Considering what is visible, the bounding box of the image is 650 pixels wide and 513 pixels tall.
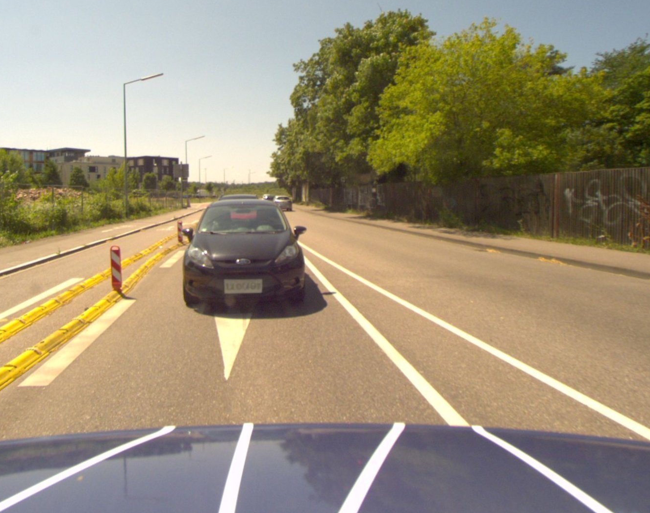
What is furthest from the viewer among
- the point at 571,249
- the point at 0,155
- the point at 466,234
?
the point at 0,155

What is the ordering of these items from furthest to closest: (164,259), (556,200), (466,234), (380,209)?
(380,209) > (466,234) > (556,200) > (164,259)

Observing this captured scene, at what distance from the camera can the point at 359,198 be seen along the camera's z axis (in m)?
32.8

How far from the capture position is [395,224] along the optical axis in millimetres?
22844

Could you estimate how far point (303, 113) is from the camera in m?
37.0

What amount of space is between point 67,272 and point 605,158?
5305cm

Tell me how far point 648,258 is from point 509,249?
3012 millimetres

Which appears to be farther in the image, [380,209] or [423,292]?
[380,209]

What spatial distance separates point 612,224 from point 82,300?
12953mm

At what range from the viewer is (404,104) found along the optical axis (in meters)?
19.6

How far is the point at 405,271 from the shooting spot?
399 inches

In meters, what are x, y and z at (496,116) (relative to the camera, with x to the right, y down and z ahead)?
(6.28, -5.35, 17.71)

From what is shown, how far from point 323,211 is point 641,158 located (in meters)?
38.9

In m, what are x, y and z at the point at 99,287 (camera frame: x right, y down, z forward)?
(-4.12, 0.58, 7.64)

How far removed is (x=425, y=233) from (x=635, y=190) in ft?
23.1

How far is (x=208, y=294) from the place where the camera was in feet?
17.8

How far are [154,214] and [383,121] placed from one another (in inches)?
726

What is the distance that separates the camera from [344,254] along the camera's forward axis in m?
12.6

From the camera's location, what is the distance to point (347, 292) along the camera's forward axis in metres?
7.68

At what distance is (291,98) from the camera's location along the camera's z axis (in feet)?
126

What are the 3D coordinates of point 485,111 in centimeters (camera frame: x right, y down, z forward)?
(568, -537, 1703)

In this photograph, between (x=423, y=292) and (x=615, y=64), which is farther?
(x=615, y=64)

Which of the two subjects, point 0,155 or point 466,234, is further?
point 0,155
